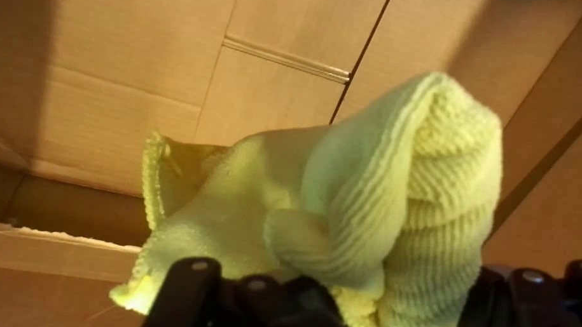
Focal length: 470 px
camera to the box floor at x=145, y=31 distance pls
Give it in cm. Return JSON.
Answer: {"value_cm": 38}
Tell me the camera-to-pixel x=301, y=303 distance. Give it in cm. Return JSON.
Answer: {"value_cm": 11}
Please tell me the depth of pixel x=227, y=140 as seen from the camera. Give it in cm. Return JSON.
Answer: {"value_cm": 48}
